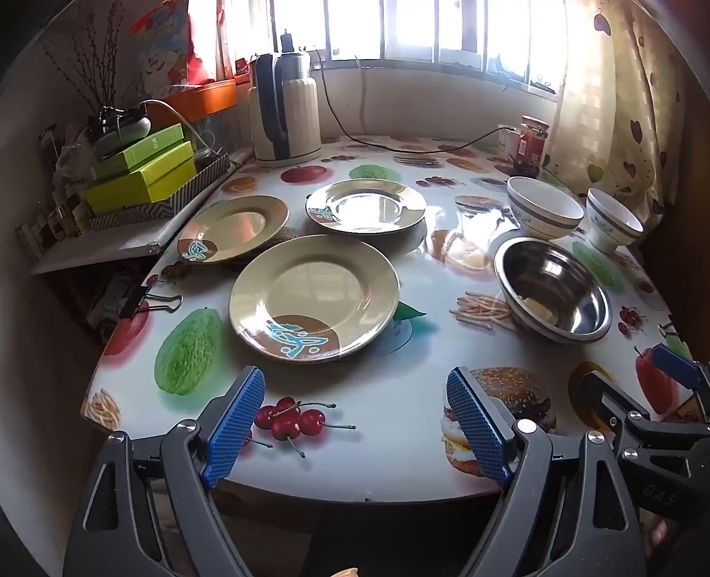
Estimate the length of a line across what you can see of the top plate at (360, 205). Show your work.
Real size ≈ 14.7 cm
Edges: (306, 206), (426, 206)
Apparent size = 426 − 306 = 120 px
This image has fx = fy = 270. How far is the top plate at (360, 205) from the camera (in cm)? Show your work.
Distance from the camera = focal length × real size ÷ apparent size = 270 × 14.7 ÷ 120 = 33.1 cm
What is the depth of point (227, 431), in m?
0.072
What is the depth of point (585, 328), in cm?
18.2
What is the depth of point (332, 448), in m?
0.152
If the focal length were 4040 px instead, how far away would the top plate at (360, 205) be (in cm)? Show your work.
Distance from the camera = focal length × real size ÷ apparent size = 4040 × 14.7 ÷ 120 = 494.9 cm
